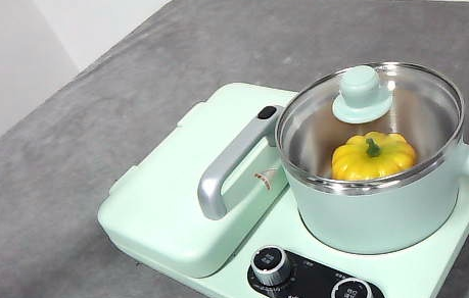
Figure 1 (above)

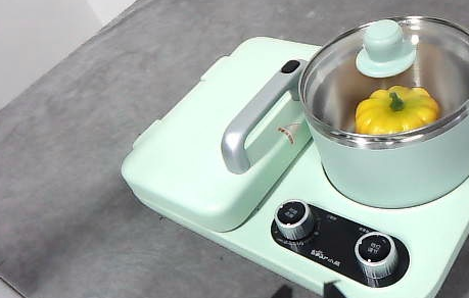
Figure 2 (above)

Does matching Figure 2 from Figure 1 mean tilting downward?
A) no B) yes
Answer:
B
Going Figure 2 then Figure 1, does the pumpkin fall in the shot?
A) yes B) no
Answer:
A
